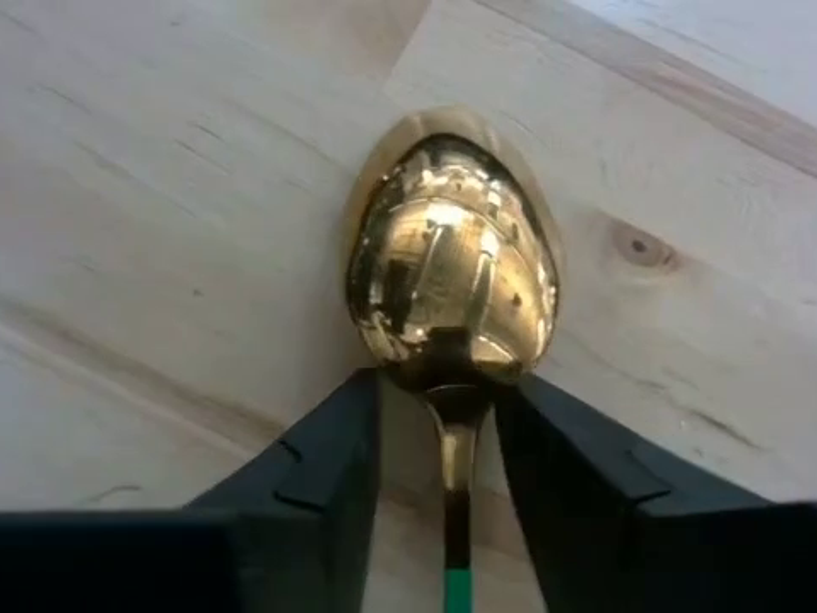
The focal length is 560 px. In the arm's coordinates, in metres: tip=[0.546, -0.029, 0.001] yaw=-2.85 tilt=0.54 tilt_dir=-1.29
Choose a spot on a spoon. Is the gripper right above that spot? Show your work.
Spoon: pixel (455, 254)
Where the gripper would land: (451, 398)
Error right in the picture ≈ -0.001 m
Error up in the picture ≈ 0.023 m
Picture right, in the arm's axes = (cos(yaw), sin(yaw)) = (cos(-2.85), sin(-2.85)) = (-0.958, -0.287)
Picture up, in the arm's axes = (-sin(yaw), cos(yaw)) = (0.287, -0.958)
Move = error right × picture right + error up × picture up = -0.001 × (-0.958, -0.287) + 0.023 × (0.287, -0.958) = (0.008, -0.022) m
New position = tip + move = (0.546, -0.029) + (0.008, -0.022) = (0.554, -0.051) m
Distance to move = √(0.008² + (-0.022)²) = 0.023 m
Lined up (within 0.02 m)? 0.023 ≥ 0.02, so no
